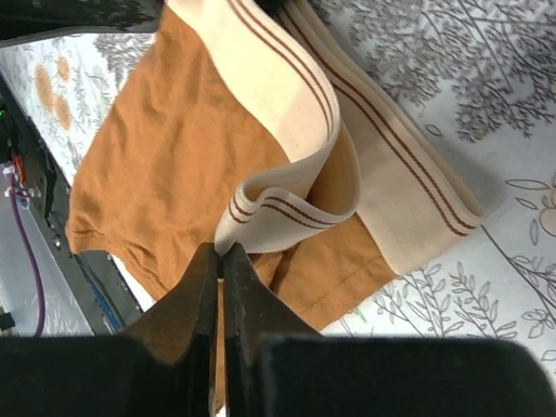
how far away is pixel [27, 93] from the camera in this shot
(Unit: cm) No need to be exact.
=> 42 cm
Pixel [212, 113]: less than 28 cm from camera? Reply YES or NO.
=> YES
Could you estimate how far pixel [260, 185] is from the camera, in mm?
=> 132 mm
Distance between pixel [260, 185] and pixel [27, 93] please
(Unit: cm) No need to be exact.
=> 38 cm
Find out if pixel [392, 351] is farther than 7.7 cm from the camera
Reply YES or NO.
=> NO
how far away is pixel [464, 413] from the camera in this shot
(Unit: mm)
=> 32 mm
